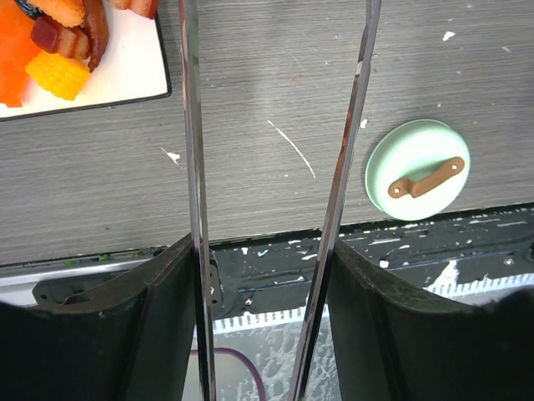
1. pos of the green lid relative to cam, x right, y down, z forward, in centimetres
[15.2, -3.2, 32.9]
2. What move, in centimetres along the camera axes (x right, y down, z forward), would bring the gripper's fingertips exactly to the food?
[-15.0, -11.0, 8.2]
